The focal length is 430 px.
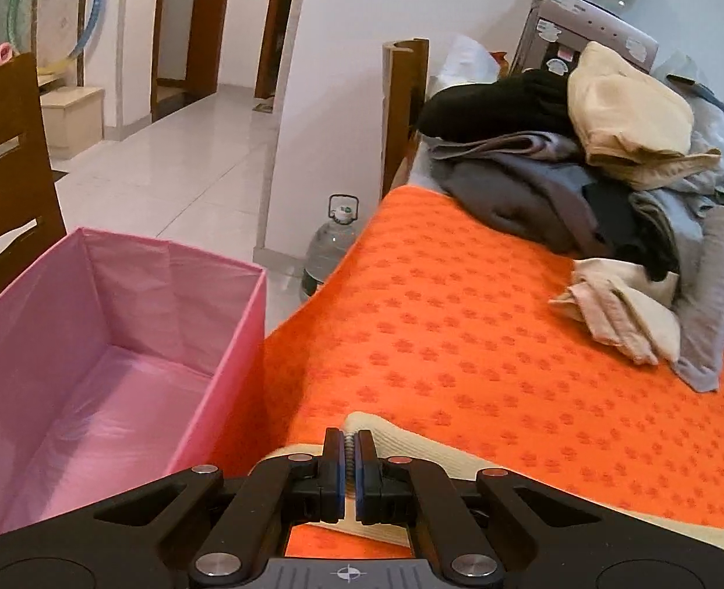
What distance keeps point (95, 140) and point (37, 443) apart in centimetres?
228.9

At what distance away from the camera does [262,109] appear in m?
2.918

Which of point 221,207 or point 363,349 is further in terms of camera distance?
point 221,207

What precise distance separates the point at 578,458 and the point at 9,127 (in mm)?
645

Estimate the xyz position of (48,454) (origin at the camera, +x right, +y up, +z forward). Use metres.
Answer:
(-0.421, -0.205, 0.447)

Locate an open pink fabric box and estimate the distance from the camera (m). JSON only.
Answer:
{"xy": [80, 360], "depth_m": 0.530}

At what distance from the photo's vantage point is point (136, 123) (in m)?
2.297

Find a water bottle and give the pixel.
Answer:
(328, 242)

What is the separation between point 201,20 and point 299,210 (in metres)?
2.549

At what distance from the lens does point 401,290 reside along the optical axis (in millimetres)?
326

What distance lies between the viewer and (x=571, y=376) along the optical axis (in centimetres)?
29.9

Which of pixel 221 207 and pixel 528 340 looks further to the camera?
pixel 221 207

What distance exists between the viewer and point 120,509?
0.225 feet

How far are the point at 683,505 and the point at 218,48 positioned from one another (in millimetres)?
3651

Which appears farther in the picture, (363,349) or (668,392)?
(668,392)

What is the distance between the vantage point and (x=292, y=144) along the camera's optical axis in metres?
1.253

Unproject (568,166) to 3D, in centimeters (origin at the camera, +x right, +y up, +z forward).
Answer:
(22.0, 14.0, 41.8)

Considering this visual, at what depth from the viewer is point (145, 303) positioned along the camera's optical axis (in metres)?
0.546

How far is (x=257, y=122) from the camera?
106.00 inches
